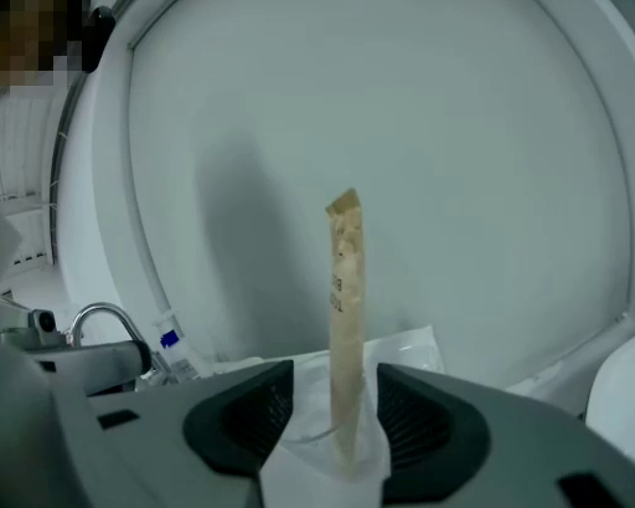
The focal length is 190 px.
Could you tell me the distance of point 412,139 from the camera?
10.70 inches

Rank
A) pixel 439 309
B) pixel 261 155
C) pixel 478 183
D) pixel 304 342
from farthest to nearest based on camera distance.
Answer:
1. pixel 304 342
2. pixel 261 155
3. pixel 439 309
4. pixel 478 183

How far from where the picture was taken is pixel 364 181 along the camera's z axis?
0.310m

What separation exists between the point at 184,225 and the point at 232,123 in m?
0.287

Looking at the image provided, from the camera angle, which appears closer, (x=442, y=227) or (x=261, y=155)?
(x=442, y=227)

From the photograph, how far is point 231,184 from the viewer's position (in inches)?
15.60

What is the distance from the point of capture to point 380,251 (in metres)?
0.321

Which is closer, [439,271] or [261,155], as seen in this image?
[439,271]

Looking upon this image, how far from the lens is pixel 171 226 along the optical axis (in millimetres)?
489

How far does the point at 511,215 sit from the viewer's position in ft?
0.759

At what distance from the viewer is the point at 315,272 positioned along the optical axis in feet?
1.203

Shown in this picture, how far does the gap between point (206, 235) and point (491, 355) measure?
2.386 ft

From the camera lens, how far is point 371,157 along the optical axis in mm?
299

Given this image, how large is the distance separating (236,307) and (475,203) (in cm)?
56.2

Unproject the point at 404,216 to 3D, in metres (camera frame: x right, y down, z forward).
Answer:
(0.147, -0.066, 0.298)

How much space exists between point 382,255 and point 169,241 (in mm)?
596

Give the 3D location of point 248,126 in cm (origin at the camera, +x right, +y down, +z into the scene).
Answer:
(-15.1, -27.3, 36.1)
